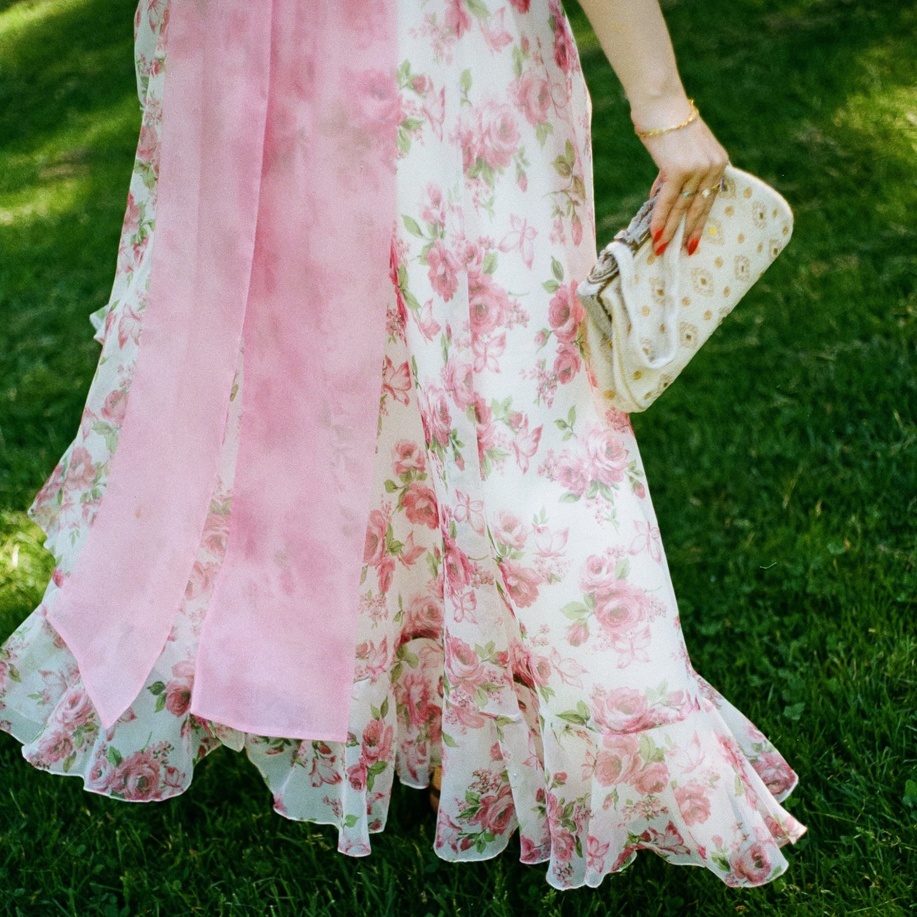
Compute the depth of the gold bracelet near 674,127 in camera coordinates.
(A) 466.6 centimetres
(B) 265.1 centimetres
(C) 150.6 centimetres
C
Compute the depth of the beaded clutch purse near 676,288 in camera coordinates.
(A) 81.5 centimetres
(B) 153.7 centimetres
B
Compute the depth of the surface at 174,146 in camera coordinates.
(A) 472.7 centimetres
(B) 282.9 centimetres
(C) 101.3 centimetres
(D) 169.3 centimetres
D
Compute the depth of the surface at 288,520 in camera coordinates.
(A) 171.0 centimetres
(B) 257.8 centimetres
A
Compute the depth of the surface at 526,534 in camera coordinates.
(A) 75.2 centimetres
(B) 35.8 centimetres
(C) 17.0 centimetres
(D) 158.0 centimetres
D
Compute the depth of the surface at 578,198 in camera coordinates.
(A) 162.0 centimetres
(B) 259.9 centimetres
A
